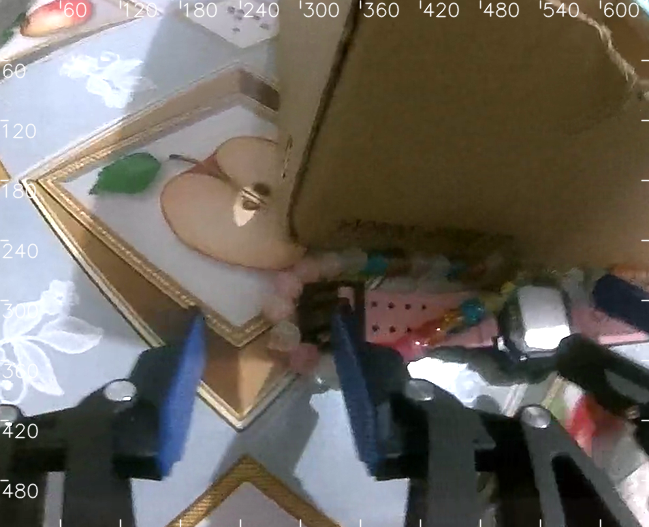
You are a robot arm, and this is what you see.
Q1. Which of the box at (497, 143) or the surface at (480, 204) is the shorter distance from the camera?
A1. the box at (497, 143)

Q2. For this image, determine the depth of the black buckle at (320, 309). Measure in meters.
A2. 0.138 m

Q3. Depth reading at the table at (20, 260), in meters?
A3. 0.115 m

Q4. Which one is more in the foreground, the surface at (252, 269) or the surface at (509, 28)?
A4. the surface at (509, 28)

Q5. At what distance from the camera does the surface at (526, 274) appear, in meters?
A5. 0.175 m

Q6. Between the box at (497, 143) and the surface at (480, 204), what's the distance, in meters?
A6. 0.031 m

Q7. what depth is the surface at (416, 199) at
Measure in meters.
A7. 0.126 m

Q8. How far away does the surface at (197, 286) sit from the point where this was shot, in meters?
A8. 0.133 m

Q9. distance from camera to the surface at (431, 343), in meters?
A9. 0.137 m

